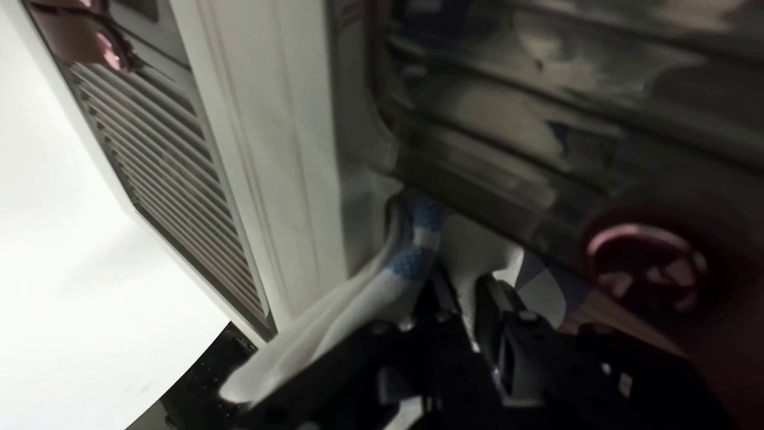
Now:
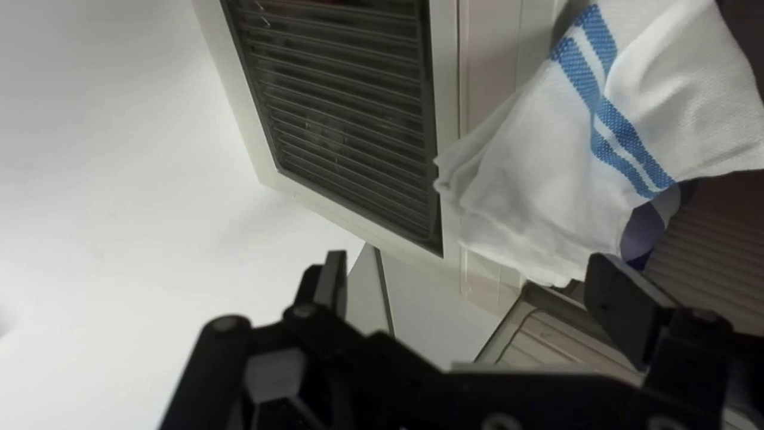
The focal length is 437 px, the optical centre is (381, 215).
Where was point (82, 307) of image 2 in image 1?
out of view
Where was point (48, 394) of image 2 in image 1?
out of view
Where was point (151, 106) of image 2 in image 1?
out of view
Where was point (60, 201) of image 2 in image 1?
out of view
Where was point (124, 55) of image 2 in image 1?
out of view
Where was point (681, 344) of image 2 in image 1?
on the gripper
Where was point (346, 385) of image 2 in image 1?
on the gripper
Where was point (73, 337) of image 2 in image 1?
out of view
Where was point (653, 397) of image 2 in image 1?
on the gripper
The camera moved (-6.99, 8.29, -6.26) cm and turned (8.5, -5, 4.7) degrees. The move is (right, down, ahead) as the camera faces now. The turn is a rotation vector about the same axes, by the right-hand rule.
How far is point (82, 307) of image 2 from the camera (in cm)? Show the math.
Same point in image 1: out of view, so can't triangulate
Depth: about 39.7 cm
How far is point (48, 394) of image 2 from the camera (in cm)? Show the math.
Same point in image 1: out of view, so can't triangulate
Depth: about 40.3 cm
